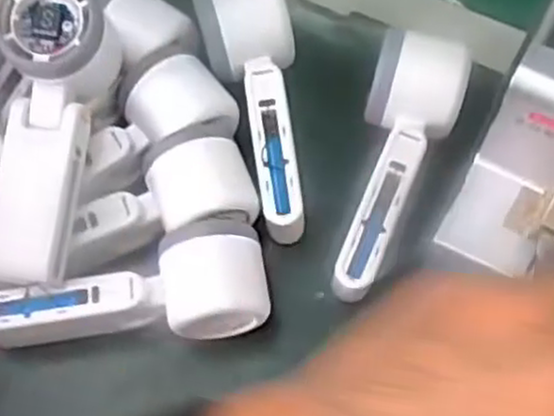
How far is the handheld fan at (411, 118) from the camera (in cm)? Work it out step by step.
Edges: (427, 34), (357, 301)
True size ≈ 16.3 cm
Apparent size = √((427 − 357)² + (301 − 34)²) = 276 px
Focal length ≈ 740 px
Depth = focal length × true size / apparent size = 740 × 16.3 / 276 = 43.7 cm
